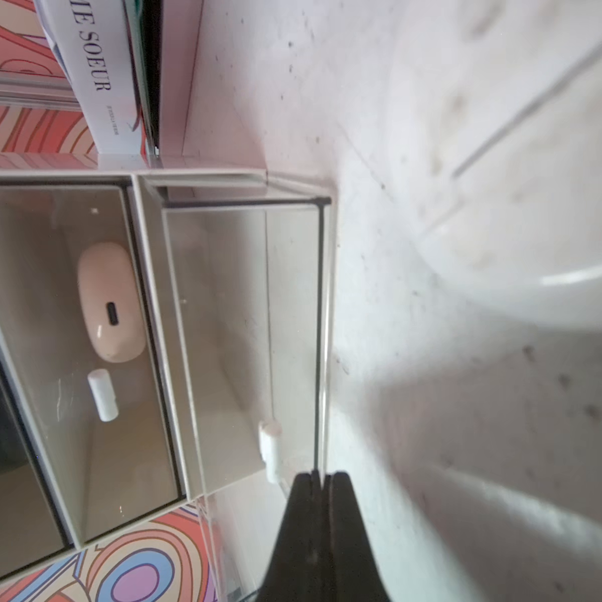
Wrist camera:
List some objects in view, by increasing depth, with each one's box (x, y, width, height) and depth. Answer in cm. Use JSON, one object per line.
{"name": "white glossy ceramic object", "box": [87, 368, 32, 54], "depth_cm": 12.9}
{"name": "white glossy ceramic object", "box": [77, 242, 69, 121], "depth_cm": 13.1}
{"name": "white book", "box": [35, 0, 110, 155], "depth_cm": 22.4}

